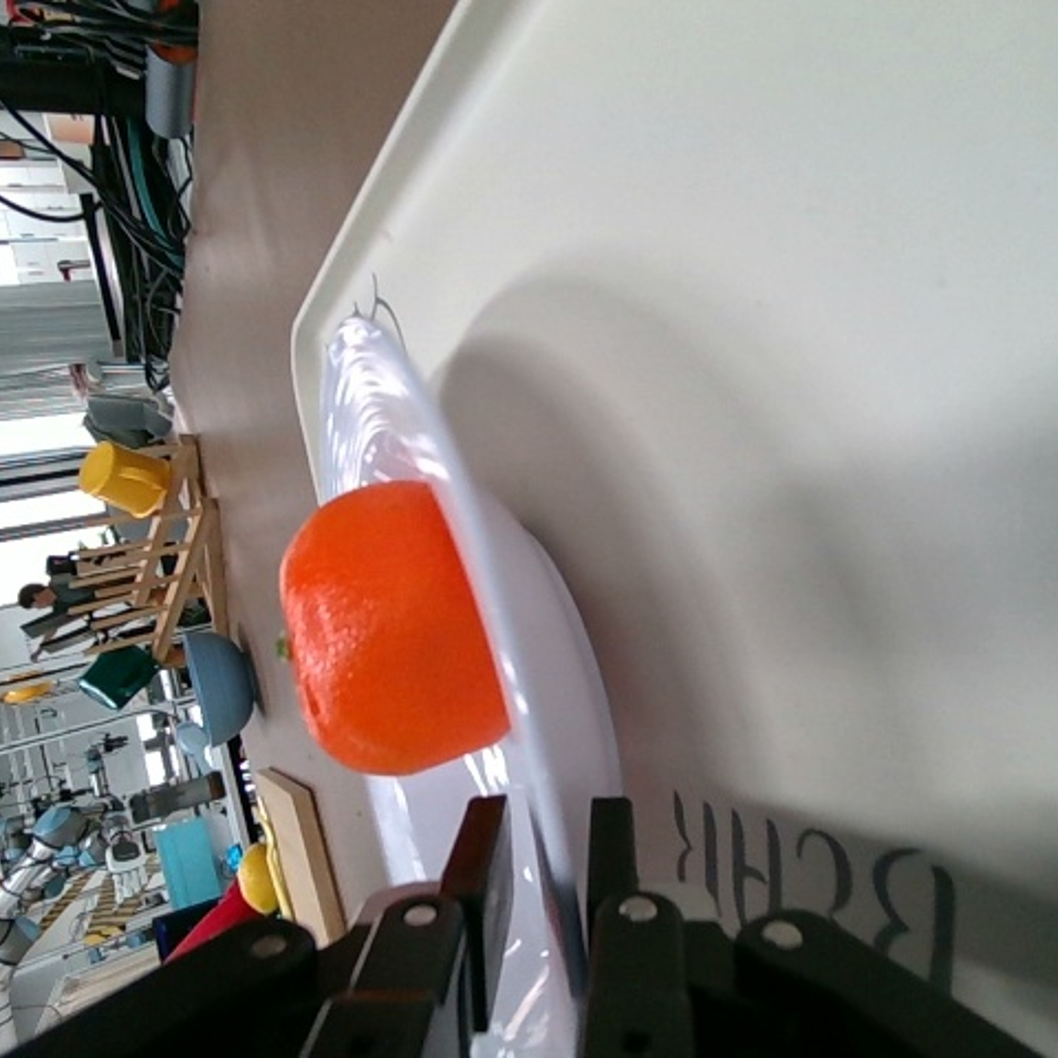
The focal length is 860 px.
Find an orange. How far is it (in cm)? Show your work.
Location: (391, 655)
Opposite edges: (336, 499), (425, 766)
Apparent size = sqrt((425 - 336)**2 + (766 - 499)**2) = 281 px
True size ~ 6.5 cm
Distance from the camera = focal length * true size / apparent size = 860 * 6.5 / 281 = 19.9 cm
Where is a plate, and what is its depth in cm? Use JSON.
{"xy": [382, 419], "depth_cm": 22.5}
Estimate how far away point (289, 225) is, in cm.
41.8
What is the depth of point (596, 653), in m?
0.212
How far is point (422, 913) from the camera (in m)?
0.117
